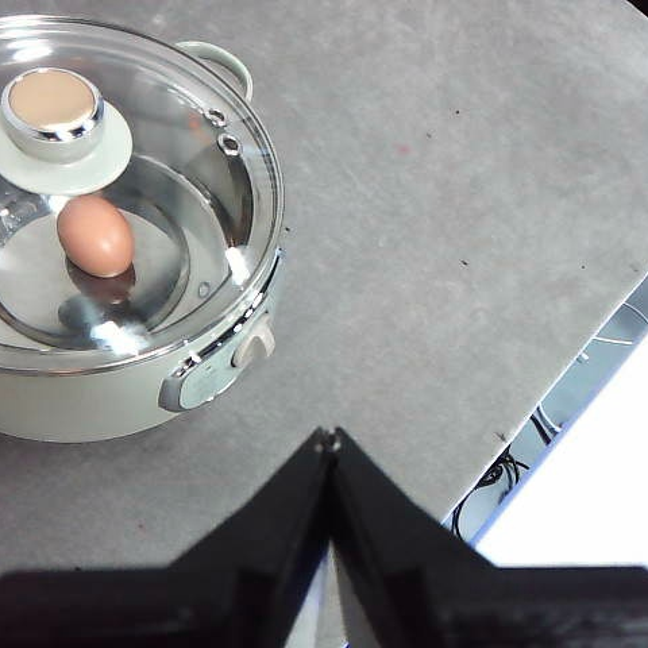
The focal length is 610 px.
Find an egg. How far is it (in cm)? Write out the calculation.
Position in the image: (95, 232)
Edges: (64, 252), (126, 221)
Span in the image = √((126 − 64)² + (252 − 221)²) = 69 px
Physical span ≈ 4.4 cm
Distance from the camera = focal length × physical span ÷ span in the image = 610 × 4.4 ÷ 69 = 38.9 cm
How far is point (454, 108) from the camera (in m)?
0.642
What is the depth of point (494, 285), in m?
0.553
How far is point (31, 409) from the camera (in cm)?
33.3
